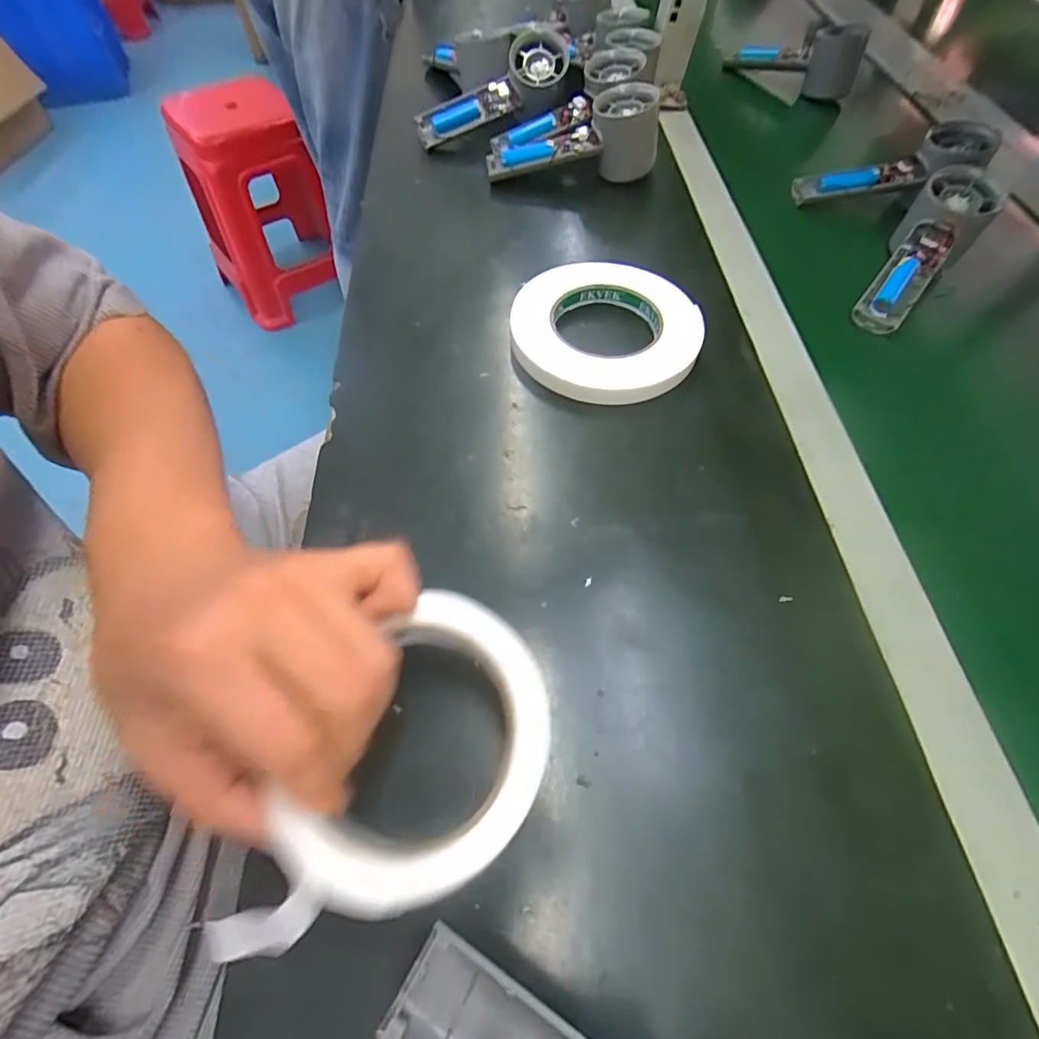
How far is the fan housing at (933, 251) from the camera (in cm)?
40.9
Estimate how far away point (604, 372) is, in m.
0.356
